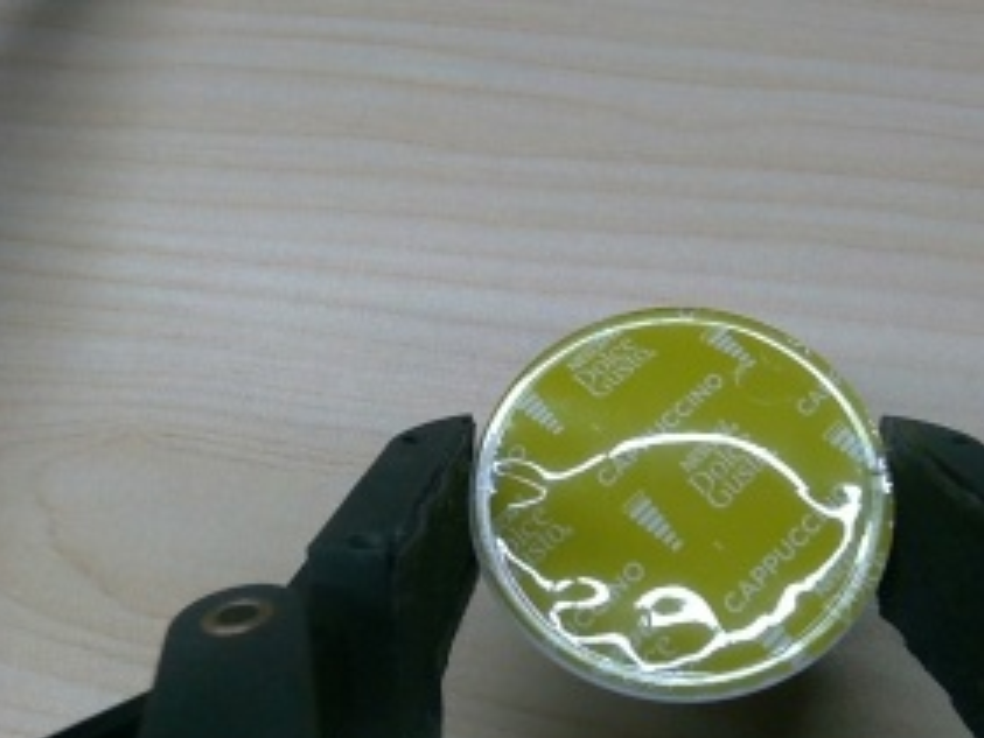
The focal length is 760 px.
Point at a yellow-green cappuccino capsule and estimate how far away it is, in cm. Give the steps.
Location: (684, 501)
Edges: (474, 505), (891, 505)
Size in pixels = 891 - 474 = 417 px
Real size ≈ 4.5 cm
Depth = focal length · real size / size in pixels = 760 · 4.5 / 417 = 8.2 cm
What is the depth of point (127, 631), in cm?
12.7
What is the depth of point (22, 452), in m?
0.14
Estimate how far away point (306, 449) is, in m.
0.14
